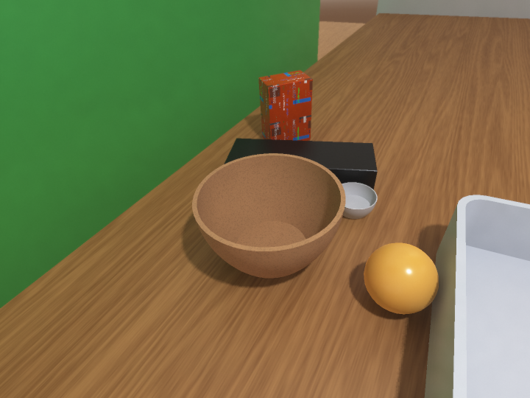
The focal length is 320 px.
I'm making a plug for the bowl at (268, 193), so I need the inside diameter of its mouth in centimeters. 15.0
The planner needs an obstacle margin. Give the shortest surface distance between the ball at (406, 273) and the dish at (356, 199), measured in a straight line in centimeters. 7.8
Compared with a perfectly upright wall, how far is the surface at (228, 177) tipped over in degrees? 10
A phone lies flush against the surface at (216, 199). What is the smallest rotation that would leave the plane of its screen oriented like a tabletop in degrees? 73
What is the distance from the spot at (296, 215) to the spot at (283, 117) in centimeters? 20.6
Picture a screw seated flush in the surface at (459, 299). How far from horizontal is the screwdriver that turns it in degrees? 90
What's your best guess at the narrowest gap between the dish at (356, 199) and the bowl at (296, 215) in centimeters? 3.7
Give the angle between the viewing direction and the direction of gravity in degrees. 50
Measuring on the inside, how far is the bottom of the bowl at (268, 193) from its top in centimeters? 8.1
